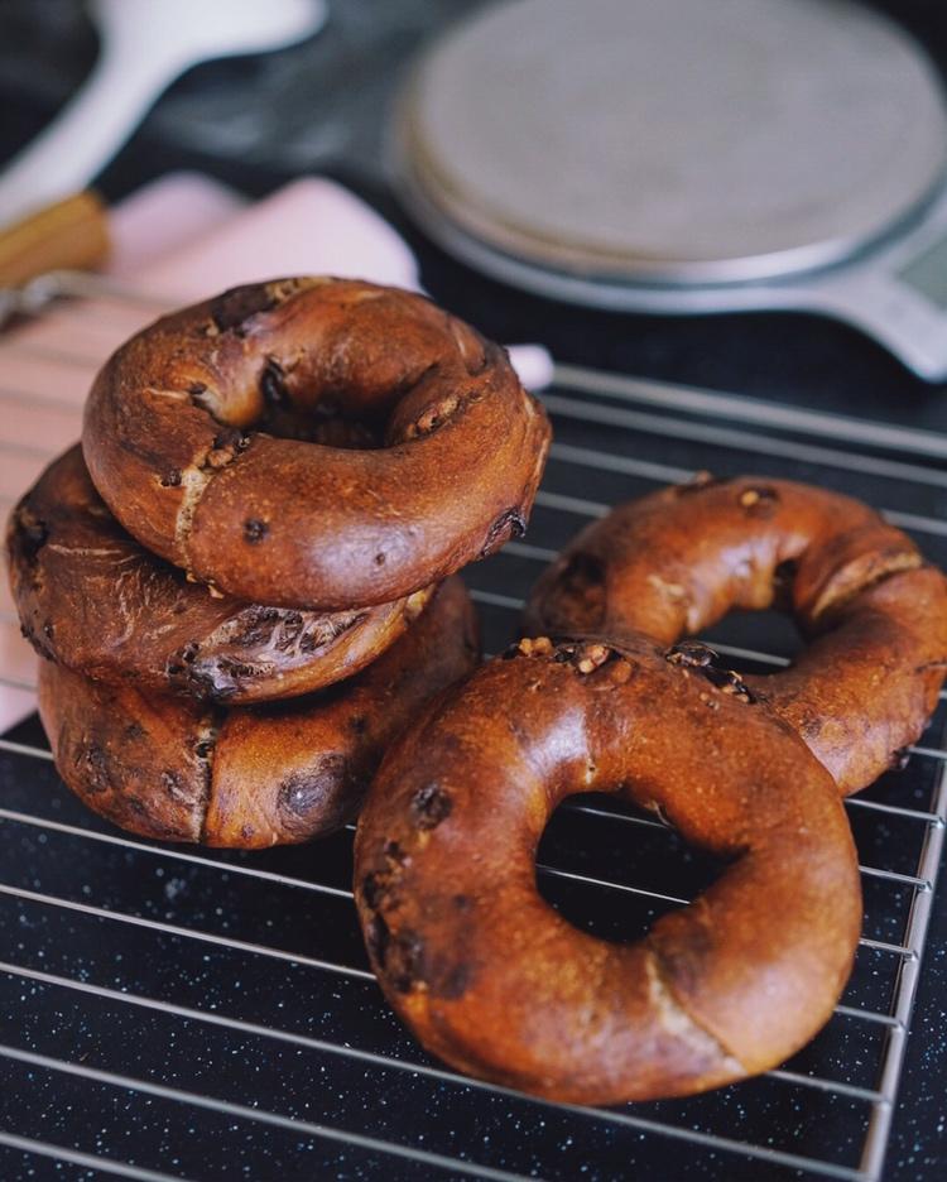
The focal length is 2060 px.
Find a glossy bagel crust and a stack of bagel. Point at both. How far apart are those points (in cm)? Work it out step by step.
Glossy bagel crust: at (567, 974), depth ≈ 38.6 cm
Stack of bagel: at (265, 556), depth ≈ 40.4 cm
Difference across the image ≈ 9.8 cm
Depth difference = 40.4 − 38.6 = 1.8 cm
Distance = √(difference across the image² + depth difference²) = √(9.8² + 1.8²) = 10.0 cm
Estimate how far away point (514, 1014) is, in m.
0.382
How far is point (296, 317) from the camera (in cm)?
44.8
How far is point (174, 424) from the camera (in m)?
0.422
